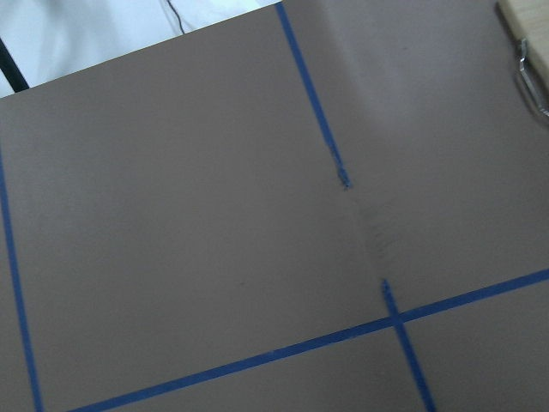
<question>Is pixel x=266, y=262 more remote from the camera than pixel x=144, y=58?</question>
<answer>No.</answer>
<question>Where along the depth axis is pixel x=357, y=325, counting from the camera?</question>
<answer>Approximately 41.6 centimetres.</answer>
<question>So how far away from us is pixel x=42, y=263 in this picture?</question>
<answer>Approximately 47.7 centimetres.</answer>
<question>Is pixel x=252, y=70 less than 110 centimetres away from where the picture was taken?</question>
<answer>Yes.</answer>
